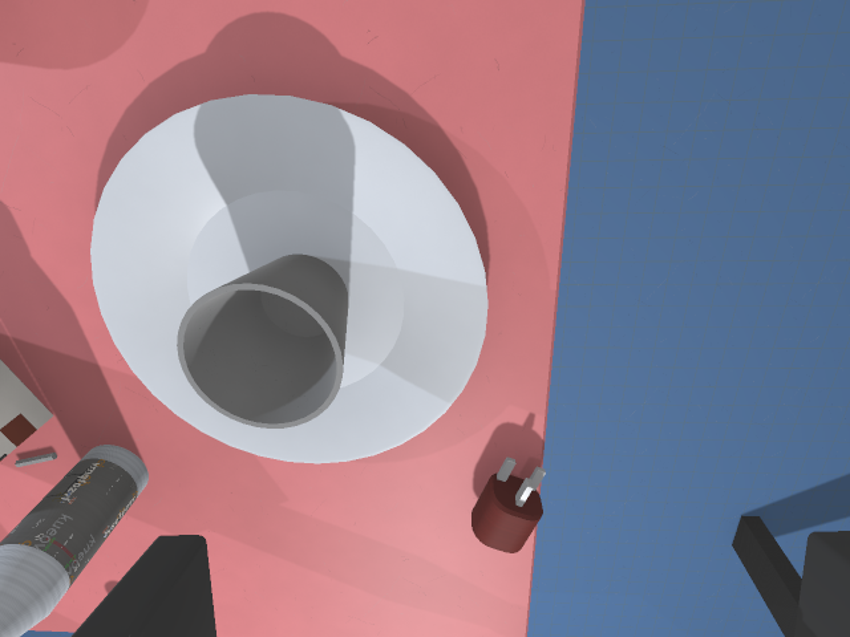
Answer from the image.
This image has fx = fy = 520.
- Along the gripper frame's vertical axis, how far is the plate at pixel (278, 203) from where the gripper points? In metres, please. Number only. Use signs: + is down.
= -0.066
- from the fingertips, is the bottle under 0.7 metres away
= yes
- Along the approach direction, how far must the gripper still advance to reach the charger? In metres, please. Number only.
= 0.232
